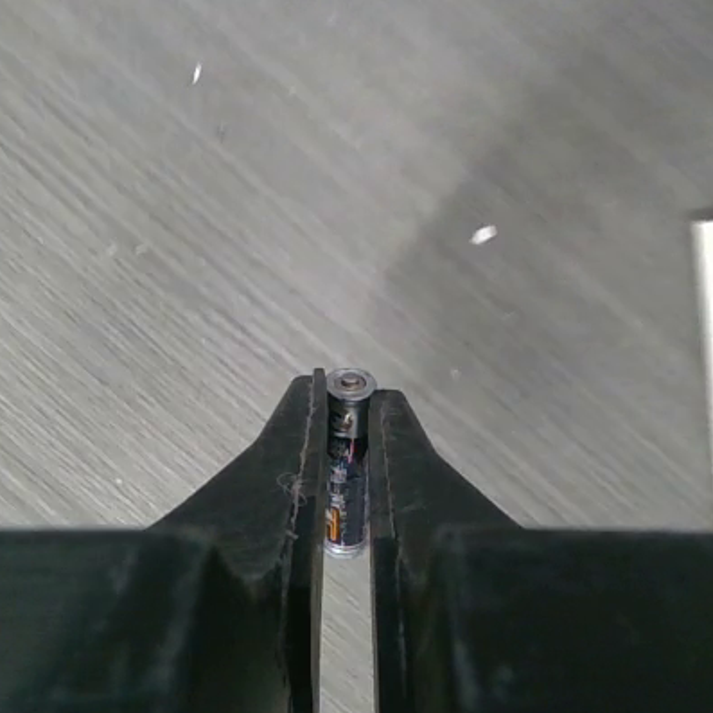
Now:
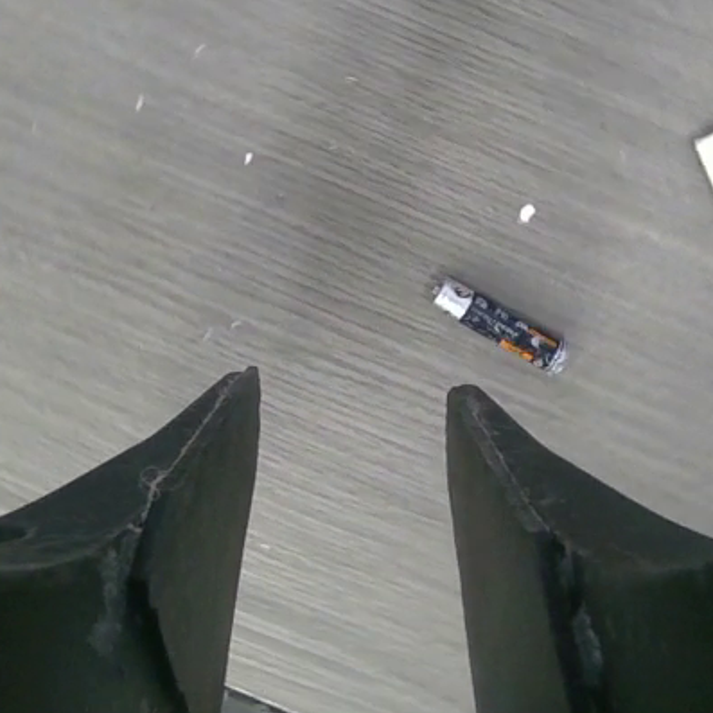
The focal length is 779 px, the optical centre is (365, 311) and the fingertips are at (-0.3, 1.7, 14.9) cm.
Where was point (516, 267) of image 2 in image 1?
[451, 287]
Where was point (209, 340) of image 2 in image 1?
[110, 257]
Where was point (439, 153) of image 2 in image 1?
[403, 135]
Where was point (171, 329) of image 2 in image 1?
[74, 233]
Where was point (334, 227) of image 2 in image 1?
[269, 180]
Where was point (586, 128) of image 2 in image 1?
[579, 160]
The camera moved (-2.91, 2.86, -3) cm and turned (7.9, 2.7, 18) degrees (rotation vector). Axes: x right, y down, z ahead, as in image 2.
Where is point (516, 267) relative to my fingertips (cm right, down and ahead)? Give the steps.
Same point in image 1: (451, 287)
Lens distortion: small
Corrected for the turn = (451, 287) rotated by (-7.9, -2.7, -18) degrees = (420, 373)
Disparity in y = 373 - 267 = 106 px
Pixels from centre = 373 - 311 = 62 px
Depth = (focal length × move down - pixels from centre × move ahead) / disparity = (779 × 2.86 - 62 × (-3)) / 106 = (2227.94 - (-186)) / 106 = 2413.94 / 106 = 22.8 cm
Right of the camera = (x - centre x) × depth / focal length = (516 - 365) × 22.8 / 779 = 4.4 cm
Down from the camera = (y - centre y) × depth / focal length = (267 - 311) × 22.8 / 779 = -1.3 cm
From the fingertips = (right, down, depth) - fingertips = (4.4, -1.3, 22.8) - (-0.3, 1.7, 14.9) = (4.7, -3.0, 7.9) cm
Is that point where the fingertips would close? no
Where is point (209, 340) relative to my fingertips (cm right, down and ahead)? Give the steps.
Same point in image 1: (110, 257)
Lens distortion: small
Corrected for the turn = (110, 257) rotated by (-7.9, -2.7, -18) degrees = (80, 452)
Disparity in x = 80 - 209 = -129 px
Pixels from centre = 80 - 365 = -285 px
Depth = (focal length × move right - pixels from centre × move ahead) / disparity = (779 × (-2.91) - (-285) × (-3)) / (-129) = (-2266.89 - 855) / (-129) = -3121.89 / (-129) = 24.2 cm
Right of the camera = (x - centre x) × depth / focal length = (209 - 365) × 24.2 / 779 = -4.8 cm
Down from the camera = (y - centre y) × depth / focal length = (340 - 311) × 24.2 / 779 = 0.9 cm
From the fingertips = (right, down, depth) - fingertips = (-4.8, 0.9, 24.2) - (-0.3, 1.7, 14.9) = (-4.5, -0.8, 9.3) cm
Is that point where the fingertips would close? no
